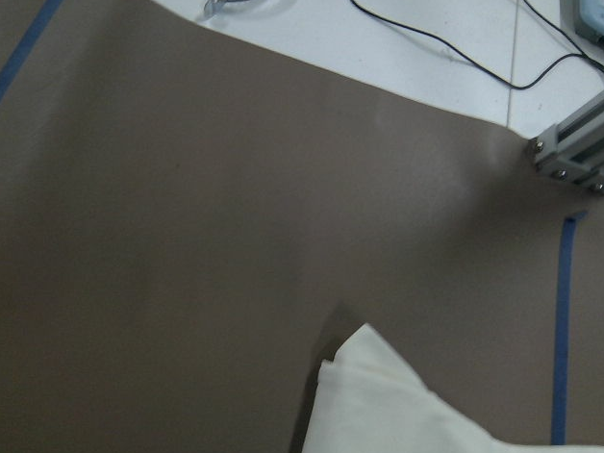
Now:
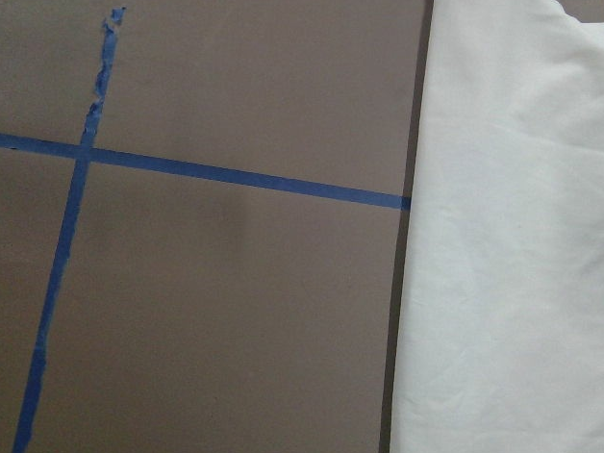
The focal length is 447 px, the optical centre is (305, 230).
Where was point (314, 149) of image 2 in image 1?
out of view
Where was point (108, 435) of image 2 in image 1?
out of view
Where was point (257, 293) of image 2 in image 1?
out of view
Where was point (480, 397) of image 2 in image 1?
out of view
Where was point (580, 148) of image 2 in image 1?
out of view
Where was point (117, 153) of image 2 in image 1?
out of view
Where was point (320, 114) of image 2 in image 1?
out of view
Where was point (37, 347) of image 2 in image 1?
out of view
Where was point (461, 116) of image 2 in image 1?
out of view
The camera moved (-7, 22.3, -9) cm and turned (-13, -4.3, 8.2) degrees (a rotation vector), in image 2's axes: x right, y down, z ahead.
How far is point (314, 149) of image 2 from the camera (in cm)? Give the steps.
Same point in image 1: out of view, so can't triangulate
Depth by eye: about 33.4 cm
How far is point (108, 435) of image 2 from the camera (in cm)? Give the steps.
Same point in image 1: out of view, so can't triangulate
Depth by eye: about 29.4 cm
